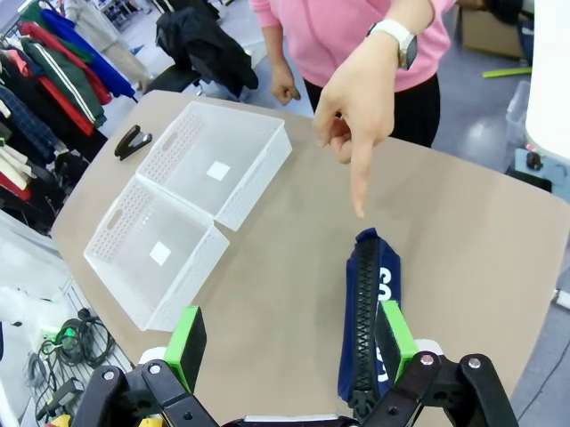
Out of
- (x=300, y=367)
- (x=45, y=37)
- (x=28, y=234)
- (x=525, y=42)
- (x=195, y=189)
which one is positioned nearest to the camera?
(x=300, y=367)

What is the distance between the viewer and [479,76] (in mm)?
1586

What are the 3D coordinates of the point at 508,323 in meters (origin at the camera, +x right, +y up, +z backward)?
(0.291, -0.136, -0.338)

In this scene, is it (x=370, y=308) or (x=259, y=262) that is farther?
(x=259, y=262)

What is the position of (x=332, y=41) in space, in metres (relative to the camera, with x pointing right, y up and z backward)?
(0.091, 0.346, -0.559)

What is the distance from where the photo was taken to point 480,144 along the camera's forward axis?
1.413 metres

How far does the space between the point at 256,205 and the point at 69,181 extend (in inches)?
117.29

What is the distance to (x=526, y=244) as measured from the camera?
369 millimetres

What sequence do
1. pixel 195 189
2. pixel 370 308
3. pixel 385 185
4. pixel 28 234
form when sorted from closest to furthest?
pixel 370 308
pixel 385 185
pixel 195 189
pixel 28 234

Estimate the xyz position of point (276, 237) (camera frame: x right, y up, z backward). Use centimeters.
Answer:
(-1.5, -3.0, -53.4)

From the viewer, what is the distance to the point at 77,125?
5.138 ft

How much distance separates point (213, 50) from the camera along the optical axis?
1.853 m

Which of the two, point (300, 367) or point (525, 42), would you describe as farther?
point (525, 42)

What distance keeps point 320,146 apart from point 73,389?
0.900m

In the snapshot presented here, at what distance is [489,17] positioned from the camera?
1363 millimetres

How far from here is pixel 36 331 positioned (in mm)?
732

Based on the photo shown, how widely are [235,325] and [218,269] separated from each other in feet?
0.354

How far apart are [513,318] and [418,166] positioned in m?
0.279

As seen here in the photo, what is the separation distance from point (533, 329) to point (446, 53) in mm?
2055

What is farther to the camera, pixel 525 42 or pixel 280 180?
pixel 525 42

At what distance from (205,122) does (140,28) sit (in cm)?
471.7

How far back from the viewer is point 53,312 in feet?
2.655

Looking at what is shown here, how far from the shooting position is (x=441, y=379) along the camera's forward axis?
0.286 feet
